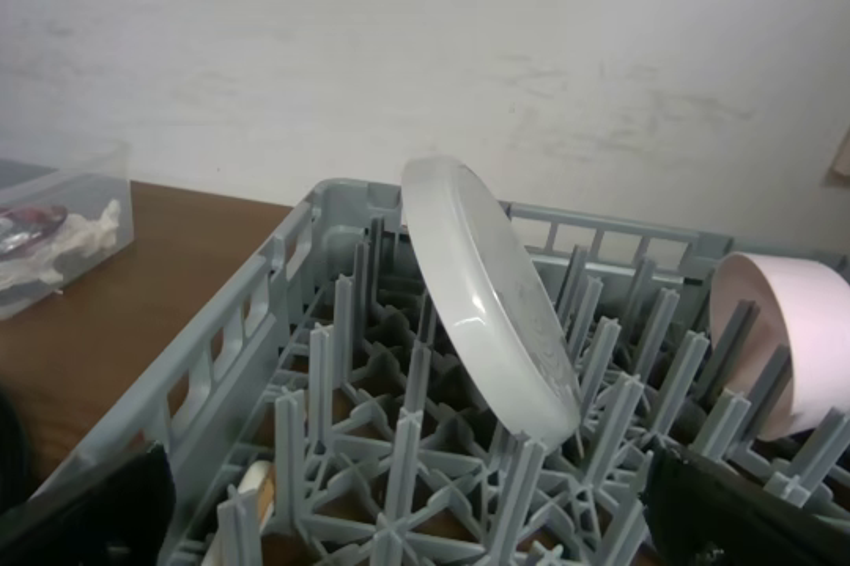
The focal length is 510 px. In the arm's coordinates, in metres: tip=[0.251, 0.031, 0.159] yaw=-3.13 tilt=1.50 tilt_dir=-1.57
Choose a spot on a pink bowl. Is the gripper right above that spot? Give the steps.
Pink bowl: at (801, 338)
Where the gripper would land: below the image
Offset right in the image ≈ 0.220 m
Offset up in the image ≈ 0.163 m
Image right, in the arm's axes = (cos(yaw), sin(yaw)) = (cos(-3.13), sin(-3.13)) = (-1.000, -0.012)
Image up, in the arm's axes = (-sin(yaw), cos(yaw)) = (0.012, -1.000)
Move = offset right × image right + offset up × image up = 0.220 × (-1.000, -0.012) + 0.163 × (0.012, -1.000) = (-0.218, -0.166) m
Target = tip + move = (0.251, 0.031) + (-0.218, -0.166) = (0.033, -0.135) m
Distance to move = √((-0.218)² + (-0.166)²) = 0.274 m
Lined up (within 0.02 m)? 0.274 ≥ 0.02, so no
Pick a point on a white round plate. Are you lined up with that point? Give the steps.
White round plate: at (488, 299)
Where the gripper would land: below the image
Offset right in the image ≈ 0.036 m
Offset up in the image ≈ 0.128 m
Image right, in the arm's axes = (cos(yaw), sin(yaw)) = (cos(-3.13), sin(-3.13)) = (-1.000, -0.012)
Image up, in the arm's axes = (-sin(yaw), cos(yaw)) = (0.012, -1.000)
Move = offset right × image right + offset up × image up = 0.036 × (-1.000, -0.012) + 0.128 × (0.012, -1.000) = (-0.034, -0.128) m
Target = tip + move = (0.251, 0.031) + (-0.034, -0.128) = (0.217, -0.097) m
Distance to move = √((-0.034)² + (-0.128)²) = 0.132 m
Lined up (within 0.02 m)? 0.132 ≥ 0.02, so no
